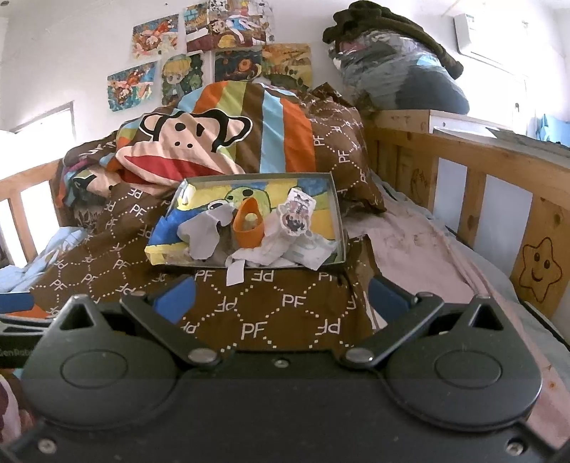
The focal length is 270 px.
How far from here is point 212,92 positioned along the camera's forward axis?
0.868m

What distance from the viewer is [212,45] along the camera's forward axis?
1290 millimetres

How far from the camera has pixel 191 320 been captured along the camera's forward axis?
0.298m

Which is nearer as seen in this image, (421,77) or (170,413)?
(170,413)

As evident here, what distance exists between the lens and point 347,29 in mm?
1094

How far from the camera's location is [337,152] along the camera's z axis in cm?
66.2

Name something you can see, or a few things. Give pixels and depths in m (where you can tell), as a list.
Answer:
- printed pouch [297,213]: 0.488 m
- white tag [234,272]
- bed rail [539,263]

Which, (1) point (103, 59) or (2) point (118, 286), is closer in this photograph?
(2) point (118, 286)

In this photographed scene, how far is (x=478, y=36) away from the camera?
112.7 centimetres

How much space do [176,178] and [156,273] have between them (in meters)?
0.321

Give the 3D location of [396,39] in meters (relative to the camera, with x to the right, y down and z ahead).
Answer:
(0.495, -0.856, 0.981)

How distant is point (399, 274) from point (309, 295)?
0.140 meters

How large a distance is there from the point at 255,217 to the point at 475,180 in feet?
1.486

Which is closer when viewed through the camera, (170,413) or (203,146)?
(170,413)

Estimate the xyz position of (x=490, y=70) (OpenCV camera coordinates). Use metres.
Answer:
(1.357, -1.041, 1.236)

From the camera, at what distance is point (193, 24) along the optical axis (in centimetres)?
124.7

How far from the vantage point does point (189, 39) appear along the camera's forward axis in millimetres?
1275

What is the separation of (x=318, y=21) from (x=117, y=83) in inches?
51.27
